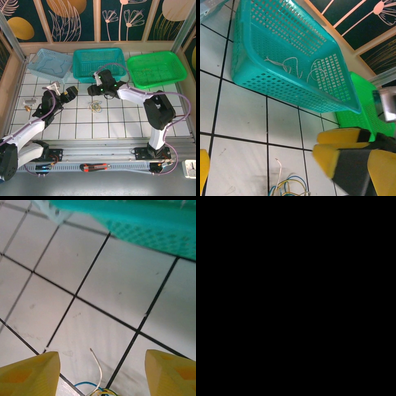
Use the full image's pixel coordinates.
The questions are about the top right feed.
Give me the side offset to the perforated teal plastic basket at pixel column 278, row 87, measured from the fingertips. 1.6 centimeters to the left, approximately.
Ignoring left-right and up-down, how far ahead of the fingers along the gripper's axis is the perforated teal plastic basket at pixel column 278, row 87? I'd say 20.1 centimeters.
